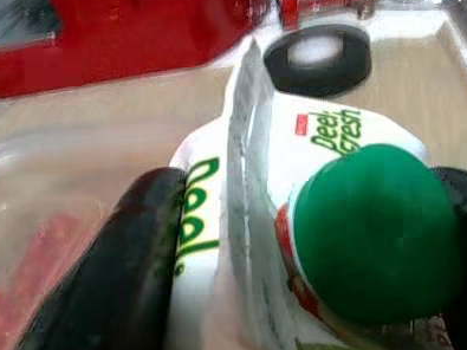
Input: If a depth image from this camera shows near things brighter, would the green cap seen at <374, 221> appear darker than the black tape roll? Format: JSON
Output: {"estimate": "no"}
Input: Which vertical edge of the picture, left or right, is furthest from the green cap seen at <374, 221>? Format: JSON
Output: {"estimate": "left"}
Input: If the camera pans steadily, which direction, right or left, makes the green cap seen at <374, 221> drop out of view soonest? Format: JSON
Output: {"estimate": "left"}
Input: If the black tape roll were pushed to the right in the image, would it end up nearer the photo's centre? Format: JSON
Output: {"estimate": "no"}
